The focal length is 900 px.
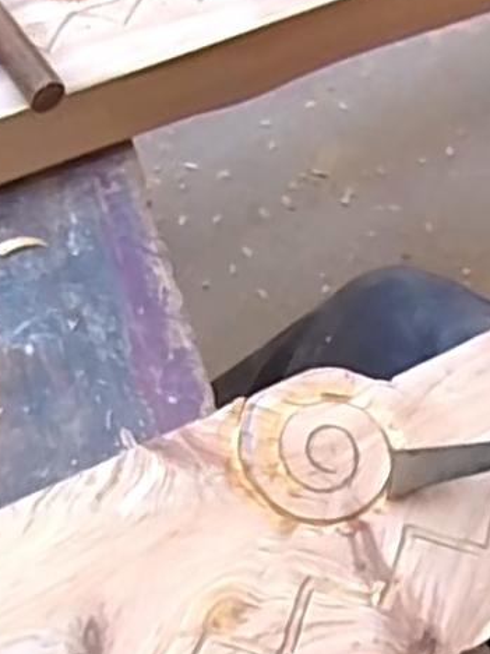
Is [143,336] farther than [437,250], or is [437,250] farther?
[437,250]

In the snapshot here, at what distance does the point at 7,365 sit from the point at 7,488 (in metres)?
0.06

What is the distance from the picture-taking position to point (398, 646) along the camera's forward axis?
31.1cm

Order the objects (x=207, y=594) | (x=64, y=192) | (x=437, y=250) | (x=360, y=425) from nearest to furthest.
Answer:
1. (x=207, y=594)
2. (x=360, y=425)
3. (x=64, y=192)
4. (x=437, y=250)

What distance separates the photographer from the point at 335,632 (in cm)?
31.1

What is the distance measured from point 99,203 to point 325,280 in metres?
0.67

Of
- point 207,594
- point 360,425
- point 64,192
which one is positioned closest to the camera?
point 207,594

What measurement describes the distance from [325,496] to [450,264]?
86.2 cm

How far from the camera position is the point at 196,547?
0.32m

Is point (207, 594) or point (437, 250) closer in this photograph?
point (207, 594)

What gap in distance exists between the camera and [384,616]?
31.6 centimetres

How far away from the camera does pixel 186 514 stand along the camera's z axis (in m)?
0.32

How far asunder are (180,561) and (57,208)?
21.1cm

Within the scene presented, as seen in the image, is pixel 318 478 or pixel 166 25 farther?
pixel 166 25

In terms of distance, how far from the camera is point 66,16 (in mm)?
442

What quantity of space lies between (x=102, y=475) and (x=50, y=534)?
2.8cm

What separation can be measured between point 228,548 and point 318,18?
11.30 inches

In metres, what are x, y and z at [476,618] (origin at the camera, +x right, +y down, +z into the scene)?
(0.083, 0.104, 0.321)

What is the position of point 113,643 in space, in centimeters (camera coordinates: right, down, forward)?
(-4.5, 10.8, 29.7)

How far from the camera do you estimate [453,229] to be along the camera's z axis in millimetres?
1179

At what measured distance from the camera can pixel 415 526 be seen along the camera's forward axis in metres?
0.33

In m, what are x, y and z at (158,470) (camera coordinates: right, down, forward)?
(-0.032, 0.053, 0.328)

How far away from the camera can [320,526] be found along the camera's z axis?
32.8 cm
